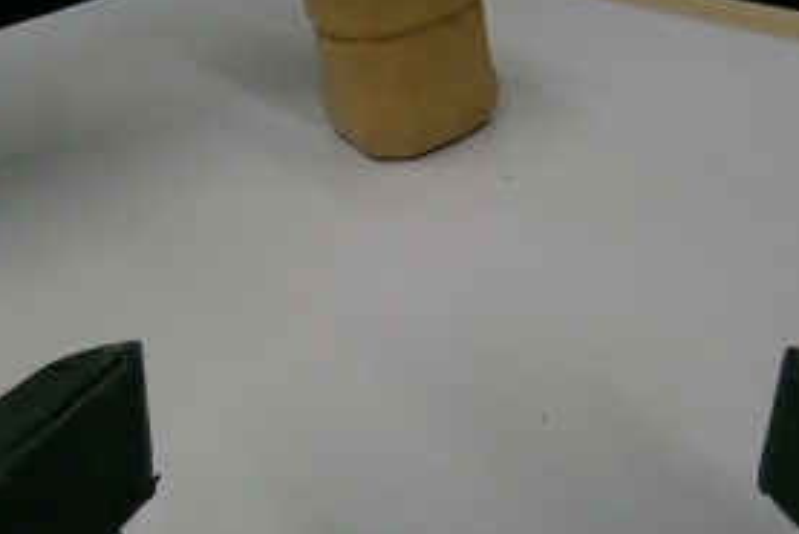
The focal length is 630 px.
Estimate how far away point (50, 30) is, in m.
0.48
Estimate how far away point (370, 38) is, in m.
0.25
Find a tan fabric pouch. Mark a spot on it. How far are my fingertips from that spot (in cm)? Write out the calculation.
Where the fingertips would meet: at (440, 351), depth ≈ 11.2 cm
Tan fabric pouch: at (402, 47), depth ≈ 25.5 cm
Ahead = object depth - fingertip depth = 25.5 - 11.2 = 14.3 cm
Right of the fingertips ≈ -0.4 cm
Down from the fingertips ≈ -11.5 cm
Distance = sqrt(ahead^2 + right^2 + down^2) = sqrt(14.3^2 + (-0.4)^2 + (-11.5)^2) = 18.4 cm
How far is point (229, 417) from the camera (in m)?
0.20
